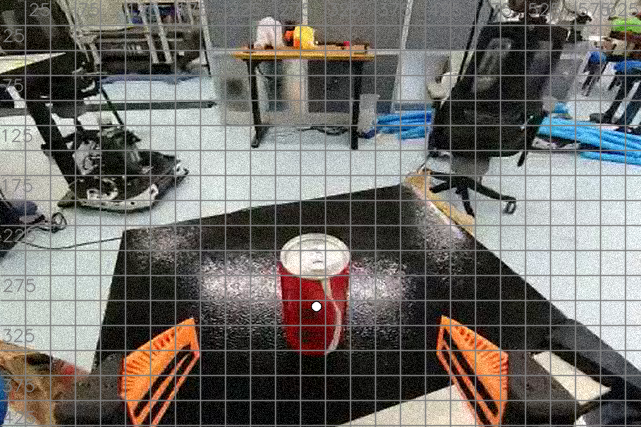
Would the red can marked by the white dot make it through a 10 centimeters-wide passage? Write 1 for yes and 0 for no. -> 1
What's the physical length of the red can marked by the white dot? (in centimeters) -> 11.1 centimeters
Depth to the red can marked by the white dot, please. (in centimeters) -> 23.8 centimeters
